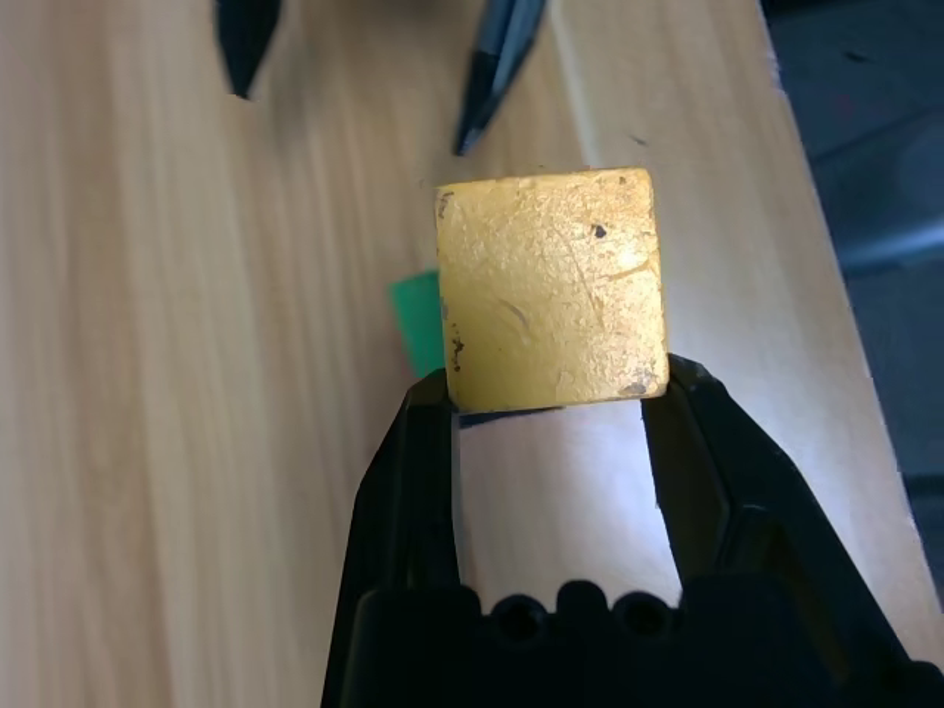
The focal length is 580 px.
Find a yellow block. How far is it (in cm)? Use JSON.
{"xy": [555, 288], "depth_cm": 9.8}
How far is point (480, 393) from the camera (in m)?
0.10
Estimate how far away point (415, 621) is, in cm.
6.1
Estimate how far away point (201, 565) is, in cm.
25.0
